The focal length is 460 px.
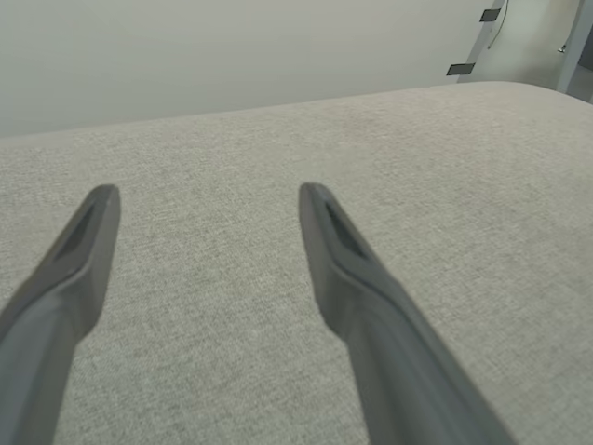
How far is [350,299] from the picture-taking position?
86mm

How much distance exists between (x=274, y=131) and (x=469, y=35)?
59.5cm

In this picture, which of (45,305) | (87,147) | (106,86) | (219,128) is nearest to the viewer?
(45,305)

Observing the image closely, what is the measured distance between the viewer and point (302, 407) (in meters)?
0.16

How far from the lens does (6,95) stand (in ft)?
1.38

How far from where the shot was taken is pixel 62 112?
1.534 feet

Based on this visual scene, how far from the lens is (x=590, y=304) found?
0.808 feet

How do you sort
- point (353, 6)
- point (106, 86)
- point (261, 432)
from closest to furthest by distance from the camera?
point (261, 432) < point (106, 86) < point (353, 6)

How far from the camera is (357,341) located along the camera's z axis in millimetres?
84

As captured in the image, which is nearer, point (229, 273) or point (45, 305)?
point (45, 305)

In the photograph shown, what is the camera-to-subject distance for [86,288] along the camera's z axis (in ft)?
0.24

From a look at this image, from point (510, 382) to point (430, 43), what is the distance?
2.169 feet

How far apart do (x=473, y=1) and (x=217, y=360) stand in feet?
2.48

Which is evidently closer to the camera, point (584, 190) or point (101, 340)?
point (101, 340)

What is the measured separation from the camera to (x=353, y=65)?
684mm

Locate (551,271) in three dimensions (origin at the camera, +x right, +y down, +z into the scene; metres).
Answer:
(0.123, 0.023, 0.260)

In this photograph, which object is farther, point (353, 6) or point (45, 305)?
point (353, 6)

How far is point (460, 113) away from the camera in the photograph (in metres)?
0.44

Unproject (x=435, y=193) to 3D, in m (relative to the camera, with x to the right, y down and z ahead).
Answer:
(0.080, -0.019, 0.296)

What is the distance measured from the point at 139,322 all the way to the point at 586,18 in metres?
1.87

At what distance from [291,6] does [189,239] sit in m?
0.45

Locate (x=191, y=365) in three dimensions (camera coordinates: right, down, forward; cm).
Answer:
(-3.6, 4.9, 15.8)

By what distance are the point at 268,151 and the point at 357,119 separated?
113mm
